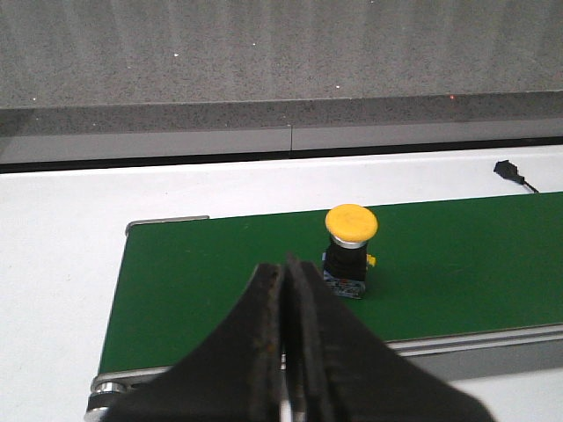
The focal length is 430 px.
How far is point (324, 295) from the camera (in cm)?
9.6
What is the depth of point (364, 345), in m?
0.075
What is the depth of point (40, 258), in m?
0.470
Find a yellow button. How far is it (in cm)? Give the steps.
Location: (350, 221)
Edge pixels: (325, 223), (377, 223)
Apparent size = 377 - 325 = 52 px
Physical size ≈ 3.7 cm
Distance = focal length * physical size / apparent size = 430 * 3.7 / 52 = 30.6 cm
